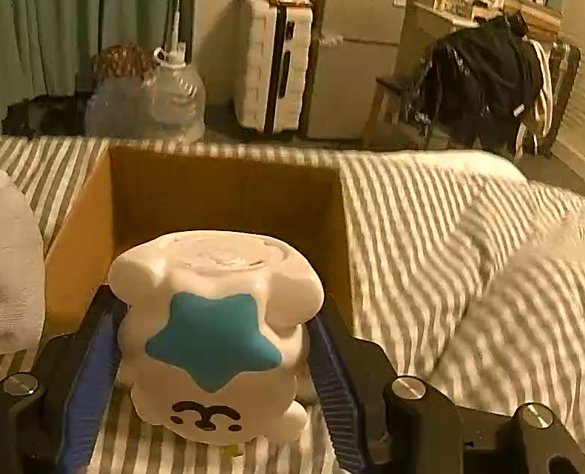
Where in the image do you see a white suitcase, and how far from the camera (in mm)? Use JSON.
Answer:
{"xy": [275, 63], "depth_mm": 1807}

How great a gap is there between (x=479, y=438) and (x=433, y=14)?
7.299 feet

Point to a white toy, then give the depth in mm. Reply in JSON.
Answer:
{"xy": [216, 328], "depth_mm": 94}

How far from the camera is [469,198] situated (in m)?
0.625

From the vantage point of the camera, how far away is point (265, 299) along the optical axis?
0.323 ft

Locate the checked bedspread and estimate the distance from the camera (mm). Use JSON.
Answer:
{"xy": [549, 314], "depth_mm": 374}

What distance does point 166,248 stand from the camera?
106 millimetres

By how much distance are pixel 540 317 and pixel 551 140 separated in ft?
8.634

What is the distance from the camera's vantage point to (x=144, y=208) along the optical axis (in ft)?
1.409

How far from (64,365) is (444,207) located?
0.576m

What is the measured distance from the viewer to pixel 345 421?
3.29 inches

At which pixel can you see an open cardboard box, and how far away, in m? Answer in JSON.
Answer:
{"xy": [231, 196], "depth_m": 0.424}

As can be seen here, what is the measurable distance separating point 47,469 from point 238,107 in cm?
204.1

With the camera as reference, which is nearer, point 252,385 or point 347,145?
point 252,385

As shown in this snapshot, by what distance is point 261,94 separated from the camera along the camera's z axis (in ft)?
6.192

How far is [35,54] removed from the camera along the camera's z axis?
6.133ft

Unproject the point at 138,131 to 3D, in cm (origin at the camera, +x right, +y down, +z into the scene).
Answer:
(-60.5, -41.7, 170.1)

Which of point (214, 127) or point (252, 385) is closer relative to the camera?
point (252, 385)

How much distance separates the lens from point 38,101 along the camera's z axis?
2.001 meters

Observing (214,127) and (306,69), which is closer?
(306,69)

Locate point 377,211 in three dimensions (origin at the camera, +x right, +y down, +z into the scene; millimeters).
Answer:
(103, -29, 547)

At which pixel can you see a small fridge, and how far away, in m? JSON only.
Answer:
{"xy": [353, 55], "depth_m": 1.896}
